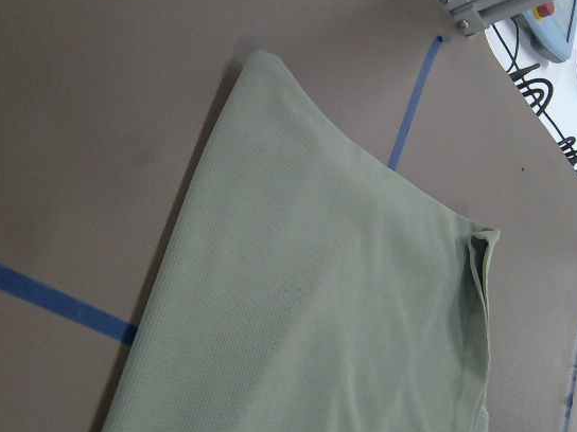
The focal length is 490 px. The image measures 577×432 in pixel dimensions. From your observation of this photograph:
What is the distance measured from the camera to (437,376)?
16.20 inches

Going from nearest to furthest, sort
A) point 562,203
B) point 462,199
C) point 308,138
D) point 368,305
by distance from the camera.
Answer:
1. point 308,138
2. point 368,305
3. point 462,199
4. point 562,203

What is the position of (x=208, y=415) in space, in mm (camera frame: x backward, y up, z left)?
(-275, -112, 45)

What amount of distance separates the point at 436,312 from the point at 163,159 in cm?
26.9

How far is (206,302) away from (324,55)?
7.76 inches

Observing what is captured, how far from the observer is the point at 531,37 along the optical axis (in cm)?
80.3

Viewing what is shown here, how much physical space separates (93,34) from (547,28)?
0.752 metres

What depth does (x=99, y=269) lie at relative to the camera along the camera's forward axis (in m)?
0.246

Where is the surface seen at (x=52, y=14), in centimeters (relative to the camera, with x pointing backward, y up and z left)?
(-24.2, 9.9, 11.6)

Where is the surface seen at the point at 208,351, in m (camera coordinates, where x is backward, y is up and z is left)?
(-0.278, -0.077, 0.045)

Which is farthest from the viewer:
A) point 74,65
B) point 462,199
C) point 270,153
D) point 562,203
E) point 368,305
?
point 562,203

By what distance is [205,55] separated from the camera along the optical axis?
295mm

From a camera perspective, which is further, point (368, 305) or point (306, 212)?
point (368, 305)

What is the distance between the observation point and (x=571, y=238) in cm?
61.0

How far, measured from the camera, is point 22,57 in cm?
23.2

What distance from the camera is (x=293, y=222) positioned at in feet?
1.071

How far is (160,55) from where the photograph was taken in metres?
0.276

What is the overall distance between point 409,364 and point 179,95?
0.268 meters

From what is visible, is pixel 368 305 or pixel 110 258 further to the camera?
pixel 368 305

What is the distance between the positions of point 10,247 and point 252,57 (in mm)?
182

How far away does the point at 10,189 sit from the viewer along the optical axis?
22.3 centimetres

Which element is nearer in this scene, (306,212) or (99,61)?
(99,61)

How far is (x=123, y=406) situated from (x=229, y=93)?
0.613ft
